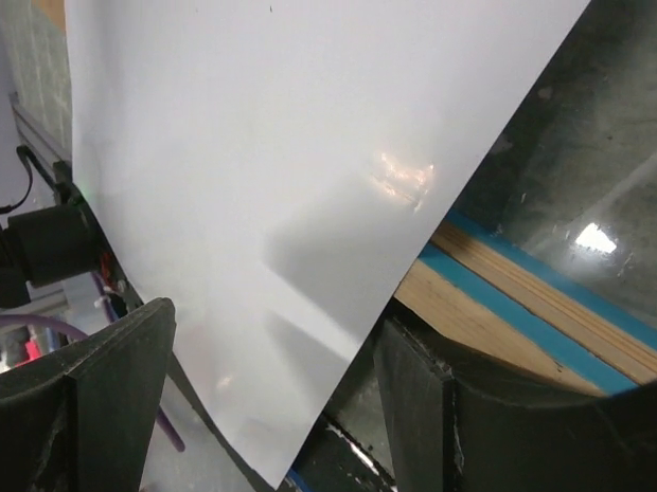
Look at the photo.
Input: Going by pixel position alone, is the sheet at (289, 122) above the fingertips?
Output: Yes
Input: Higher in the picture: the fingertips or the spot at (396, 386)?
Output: The fingertips
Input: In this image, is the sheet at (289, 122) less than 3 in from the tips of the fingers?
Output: Yes
